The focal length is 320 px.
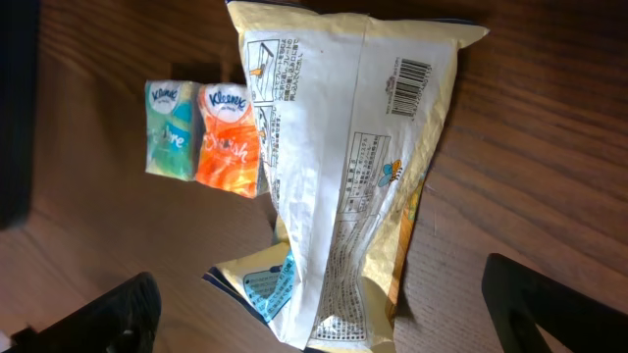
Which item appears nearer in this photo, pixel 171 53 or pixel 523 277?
pixel 523 277

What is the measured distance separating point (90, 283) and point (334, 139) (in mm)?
378

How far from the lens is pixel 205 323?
29.6 cm

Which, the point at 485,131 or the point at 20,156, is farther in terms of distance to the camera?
the point at 20,156

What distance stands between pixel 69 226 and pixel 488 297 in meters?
0.437

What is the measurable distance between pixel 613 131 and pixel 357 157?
0.413ft

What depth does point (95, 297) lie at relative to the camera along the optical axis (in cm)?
36.9

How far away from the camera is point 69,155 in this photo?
0.349 m

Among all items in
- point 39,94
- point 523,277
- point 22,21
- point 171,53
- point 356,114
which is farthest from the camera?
point 39,94

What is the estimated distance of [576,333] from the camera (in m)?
0.062

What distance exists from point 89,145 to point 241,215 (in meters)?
0.201

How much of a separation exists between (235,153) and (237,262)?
2.86 inches

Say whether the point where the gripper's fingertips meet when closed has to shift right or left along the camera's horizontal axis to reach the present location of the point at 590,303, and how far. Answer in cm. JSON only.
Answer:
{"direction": "right", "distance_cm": 5.7}

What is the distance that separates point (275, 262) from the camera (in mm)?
204

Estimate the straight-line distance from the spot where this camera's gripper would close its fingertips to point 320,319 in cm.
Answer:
9.3

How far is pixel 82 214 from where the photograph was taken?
1.164 ft

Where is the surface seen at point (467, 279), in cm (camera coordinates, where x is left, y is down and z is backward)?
(-9.5, 6.3, -19.1)

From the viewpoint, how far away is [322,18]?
155 millimetres

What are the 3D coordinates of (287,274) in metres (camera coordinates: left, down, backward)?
(0.013, 0.057, -0.184)

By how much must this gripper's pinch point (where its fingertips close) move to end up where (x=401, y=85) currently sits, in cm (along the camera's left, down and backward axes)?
(-4.1, -7.6, -5.0)

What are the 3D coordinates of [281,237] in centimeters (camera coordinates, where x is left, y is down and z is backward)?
(2.1, 4.4, -22.3)

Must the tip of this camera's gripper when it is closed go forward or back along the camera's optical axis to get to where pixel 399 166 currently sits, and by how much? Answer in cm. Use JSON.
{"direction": "forward", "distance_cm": 6.9}

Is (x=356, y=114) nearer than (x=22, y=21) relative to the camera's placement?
Yes

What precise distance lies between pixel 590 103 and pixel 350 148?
0.399 ft

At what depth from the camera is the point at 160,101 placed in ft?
0.776

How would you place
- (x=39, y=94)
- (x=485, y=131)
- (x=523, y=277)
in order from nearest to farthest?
(x=523, y=277), (x=485, y=131), (x=39, y=94)

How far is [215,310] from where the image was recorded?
28.7 cm
